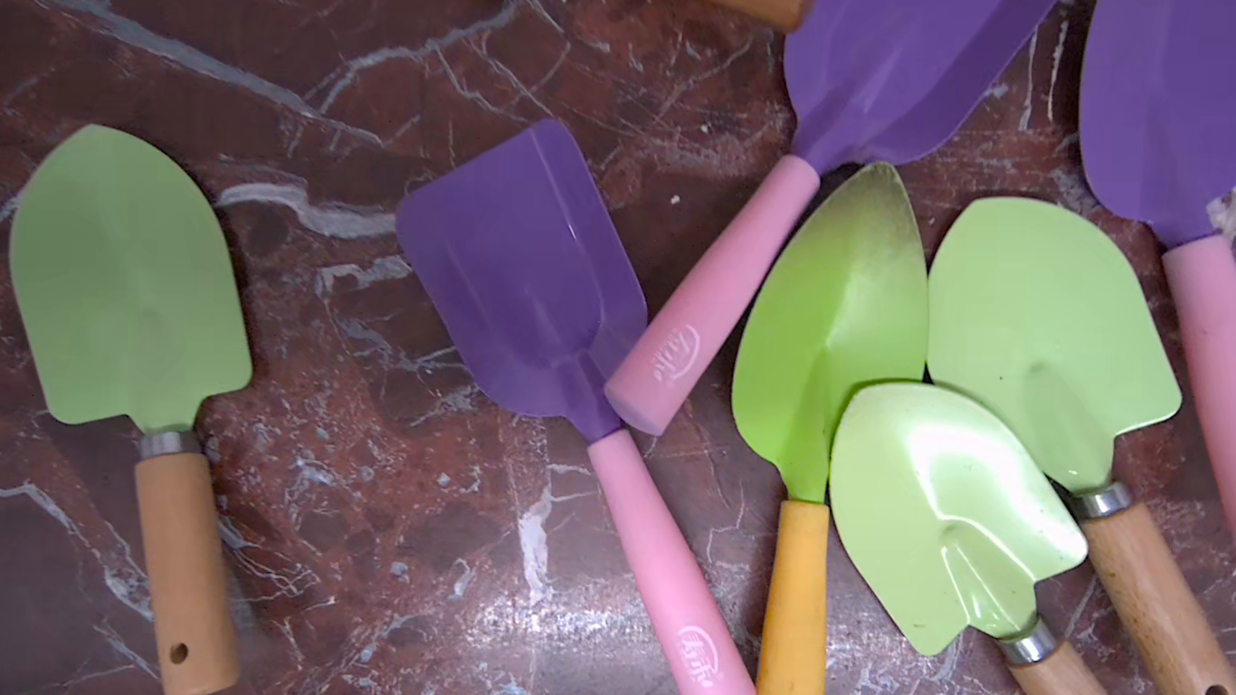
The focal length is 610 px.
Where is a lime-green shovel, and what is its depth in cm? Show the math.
Pixel: (122, 273)
Opposite edges: (80, 130), (237, 675)
Span in the image = sqrt((237 - 80)**2 + (675 - 130)**2) = 567 px
Real span ~ 19.1 cm
Distance = focal length * real span / span in the image = 610 * 19.1 / 567 = 20.5 cm
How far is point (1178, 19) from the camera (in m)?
0.208
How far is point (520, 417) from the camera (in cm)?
23.3
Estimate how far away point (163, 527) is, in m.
0.212
